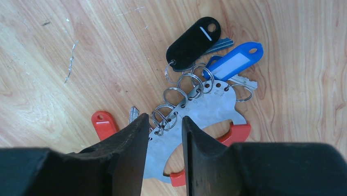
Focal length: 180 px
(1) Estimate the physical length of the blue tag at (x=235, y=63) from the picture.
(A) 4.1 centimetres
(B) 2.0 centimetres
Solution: A
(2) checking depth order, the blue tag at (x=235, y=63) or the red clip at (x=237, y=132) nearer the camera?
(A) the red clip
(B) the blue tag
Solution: B
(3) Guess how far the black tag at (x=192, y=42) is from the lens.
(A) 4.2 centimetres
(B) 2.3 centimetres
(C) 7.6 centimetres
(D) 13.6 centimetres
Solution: D
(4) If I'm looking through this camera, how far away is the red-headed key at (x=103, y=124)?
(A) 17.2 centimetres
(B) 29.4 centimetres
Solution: A
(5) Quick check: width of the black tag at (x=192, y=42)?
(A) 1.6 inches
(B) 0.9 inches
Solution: B
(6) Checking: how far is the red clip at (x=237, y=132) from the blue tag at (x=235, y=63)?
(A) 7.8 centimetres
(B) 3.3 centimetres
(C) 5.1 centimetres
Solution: A
